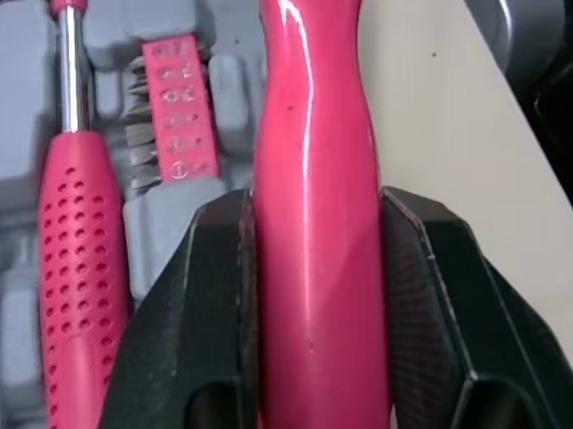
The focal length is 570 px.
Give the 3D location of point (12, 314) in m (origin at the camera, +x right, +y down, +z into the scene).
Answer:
(-0.069, 0.025, 0.139)

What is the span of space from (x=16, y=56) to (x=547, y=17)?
0.287 m

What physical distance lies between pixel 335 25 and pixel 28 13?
119 mm

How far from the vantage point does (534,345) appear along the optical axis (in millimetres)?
61

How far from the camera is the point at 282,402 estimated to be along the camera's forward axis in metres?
0.076

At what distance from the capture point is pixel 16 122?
0.508 feet

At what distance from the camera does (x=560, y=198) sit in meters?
0.163

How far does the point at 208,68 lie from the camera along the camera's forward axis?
0.167 meters

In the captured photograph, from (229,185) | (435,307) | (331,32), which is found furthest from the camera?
(229,185)

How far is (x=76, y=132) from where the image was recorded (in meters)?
0.149

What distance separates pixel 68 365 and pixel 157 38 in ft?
0.314

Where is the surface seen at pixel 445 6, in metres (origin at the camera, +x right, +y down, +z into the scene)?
(0.053, -0.070, 0.189)

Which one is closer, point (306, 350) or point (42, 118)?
point (306, 350)

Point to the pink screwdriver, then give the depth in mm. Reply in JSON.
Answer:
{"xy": [313, 71], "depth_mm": 92}

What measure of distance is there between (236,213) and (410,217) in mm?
24

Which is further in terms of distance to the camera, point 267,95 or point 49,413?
point 49,413

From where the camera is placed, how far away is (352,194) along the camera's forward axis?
0.277 feet

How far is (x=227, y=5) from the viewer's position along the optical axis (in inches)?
7.04
